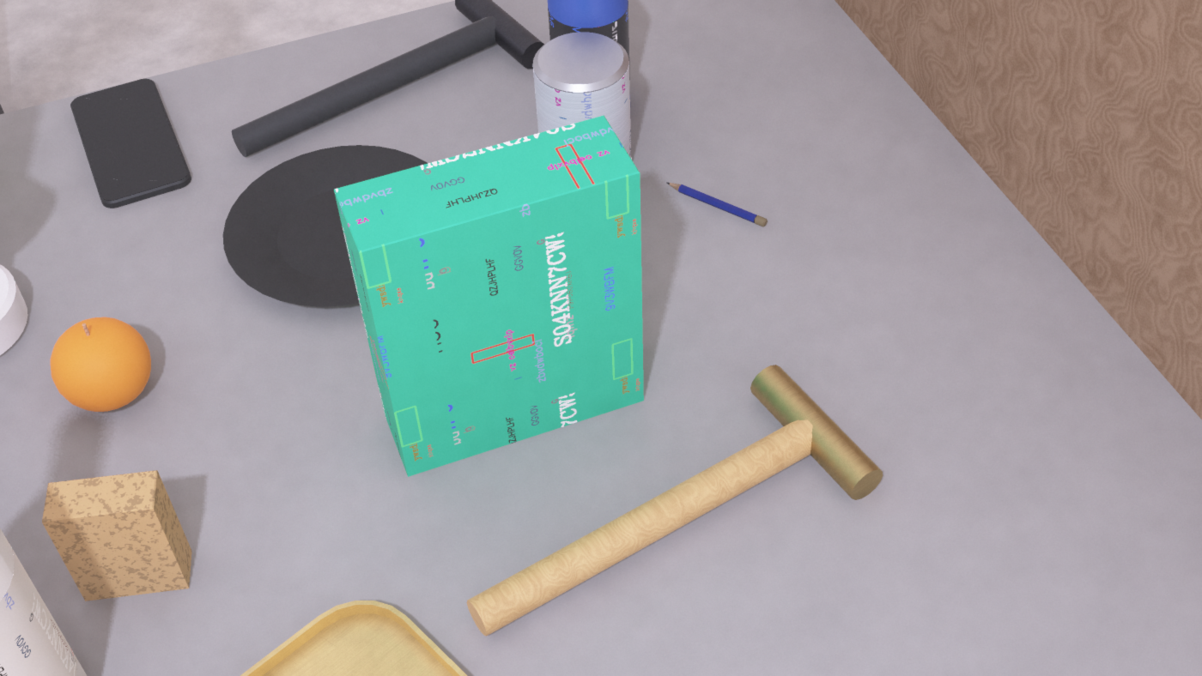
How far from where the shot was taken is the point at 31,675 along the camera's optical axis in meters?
0.800

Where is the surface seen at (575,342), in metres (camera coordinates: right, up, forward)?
(-0.017, -0.003, 0.955)

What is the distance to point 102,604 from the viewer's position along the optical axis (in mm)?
929

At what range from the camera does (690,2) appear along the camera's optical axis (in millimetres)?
1348

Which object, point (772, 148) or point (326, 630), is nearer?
point (326, 630)

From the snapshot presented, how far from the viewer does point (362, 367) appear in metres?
1.057

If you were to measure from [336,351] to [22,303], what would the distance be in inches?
9.58

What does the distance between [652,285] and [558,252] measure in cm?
22.3

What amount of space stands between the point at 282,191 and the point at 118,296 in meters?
0.153

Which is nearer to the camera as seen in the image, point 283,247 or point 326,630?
point 326,630

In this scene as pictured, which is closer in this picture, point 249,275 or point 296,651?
point 296,651

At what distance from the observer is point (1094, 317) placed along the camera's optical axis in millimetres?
1067

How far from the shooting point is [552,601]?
91.9cm

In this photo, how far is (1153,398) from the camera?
1.014 meters

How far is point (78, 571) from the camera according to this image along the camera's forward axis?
90.6 cm

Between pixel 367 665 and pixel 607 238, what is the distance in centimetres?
30.0

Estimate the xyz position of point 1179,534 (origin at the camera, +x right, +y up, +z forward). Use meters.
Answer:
(0.373, -0.127, 0.938)
